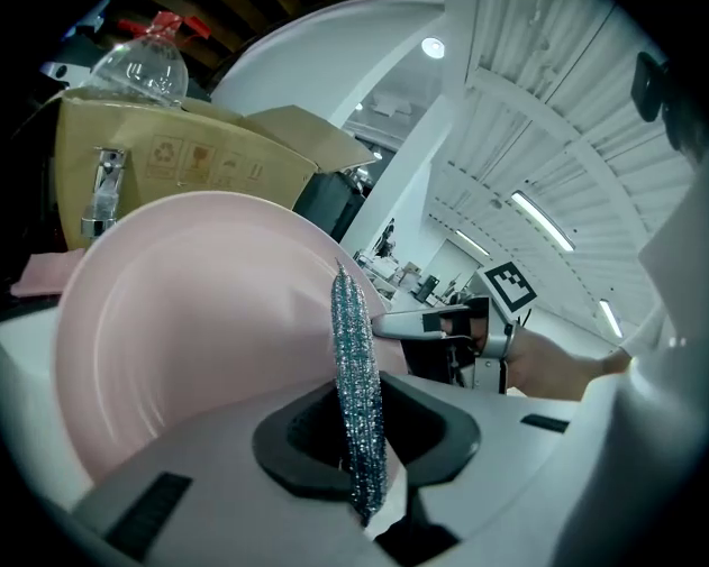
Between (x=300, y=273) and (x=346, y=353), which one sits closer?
(x=346, y=353)

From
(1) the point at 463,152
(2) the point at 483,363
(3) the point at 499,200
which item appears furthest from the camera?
(3) the point at 499,200

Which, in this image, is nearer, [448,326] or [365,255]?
[448,326]

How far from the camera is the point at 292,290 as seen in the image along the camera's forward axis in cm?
14.9

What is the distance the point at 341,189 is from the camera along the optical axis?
108.2cm

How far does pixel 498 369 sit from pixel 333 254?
0.655ft

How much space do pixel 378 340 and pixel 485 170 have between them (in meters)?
3.113

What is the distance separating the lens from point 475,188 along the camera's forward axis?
2.402 m

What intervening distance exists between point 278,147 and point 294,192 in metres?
0.144

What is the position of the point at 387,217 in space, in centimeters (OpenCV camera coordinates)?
(27.6, -56.9, 137.7)

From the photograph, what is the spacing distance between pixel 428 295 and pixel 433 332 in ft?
17.116

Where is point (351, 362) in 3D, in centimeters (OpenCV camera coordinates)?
(-0.2, 4.2, 8.6)

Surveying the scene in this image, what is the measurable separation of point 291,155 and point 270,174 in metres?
0.066

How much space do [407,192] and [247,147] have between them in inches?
55.59

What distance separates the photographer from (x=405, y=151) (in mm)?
1221

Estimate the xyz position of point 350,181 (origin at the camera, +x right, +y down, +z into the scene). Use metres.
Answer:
(-0.033, -0.696, 1.050)

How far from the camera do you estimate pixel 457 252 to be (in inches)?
180.44

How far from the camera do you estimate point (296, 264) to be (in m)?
0.155

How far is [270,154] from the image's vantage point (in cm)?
28.6

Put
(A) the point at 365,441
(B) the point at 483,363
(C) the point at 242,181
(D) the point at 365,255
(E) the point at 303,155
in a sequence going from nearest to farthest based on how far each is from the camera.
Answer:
1. (A) the point at 365,441
2. (B) the point at 483,363
3. (C) the point at 242,181
4. (E) the point at 303,155
5. (D) the point at 365,255

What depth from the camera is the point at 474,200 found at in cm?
273.8

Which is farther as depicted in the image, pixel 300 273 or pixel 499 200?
pixel 499 200

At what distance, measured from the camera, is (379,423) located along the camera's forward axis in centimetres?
7.1
